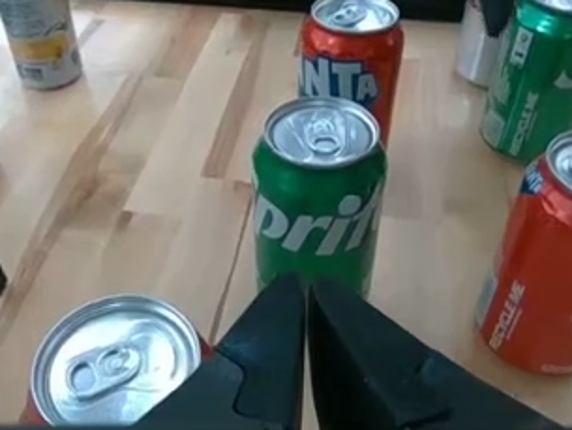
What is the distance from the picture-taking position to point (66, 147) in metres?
0.468

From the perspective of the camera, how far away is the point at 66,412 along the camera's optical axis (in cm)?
18.1

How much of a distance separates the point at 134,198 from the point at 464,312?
232 millimetres

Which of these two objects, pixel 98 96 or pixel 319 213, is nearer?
pixel 319 213

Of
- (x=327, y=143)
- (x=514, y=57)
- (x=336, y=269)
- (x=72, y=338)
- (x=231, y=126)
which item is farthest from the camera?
(x=231, y=126)

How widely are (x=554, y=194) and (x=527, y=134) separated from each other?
0.621 ft

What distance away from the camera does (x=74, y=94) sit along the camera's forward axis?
0.521 meters

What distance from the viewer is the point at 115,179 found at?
0.441 metres

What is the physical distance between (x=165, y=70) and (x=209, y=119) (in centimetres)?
9.1

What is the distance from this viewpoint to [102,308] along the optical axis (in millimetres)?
210

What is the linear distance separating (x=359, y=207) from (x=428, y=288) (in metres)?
0.115

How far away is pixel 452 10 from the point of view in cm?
61.7

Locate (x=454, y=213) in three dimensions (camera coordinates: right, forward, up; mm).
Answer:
(114, 423, 2)

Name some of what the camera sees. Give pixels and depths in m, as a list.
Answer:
- red can (113, 370): 0.192 m
- green can (321, 188): 0.274 m

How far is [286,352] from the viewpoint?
0.245 ft

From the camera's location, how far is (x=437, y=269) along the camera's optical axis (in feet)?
1.271

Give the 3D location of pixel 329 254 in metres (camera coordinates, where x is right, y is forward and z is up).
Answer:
(0.020, 0.298, -0.019)

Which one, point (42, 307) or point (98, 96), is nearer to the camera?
point (42, 307)
